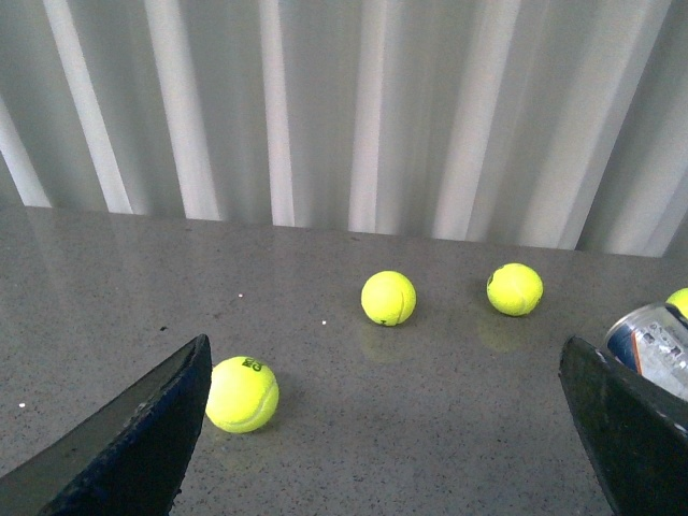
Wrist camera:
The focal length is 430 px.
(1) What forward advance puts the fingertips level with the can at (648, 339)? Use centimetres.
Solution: 16.3 centimetres.
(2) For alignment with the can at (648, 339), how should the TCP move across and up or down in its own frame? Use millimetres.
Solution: Right 214 millimetres; down 133 millimetres.
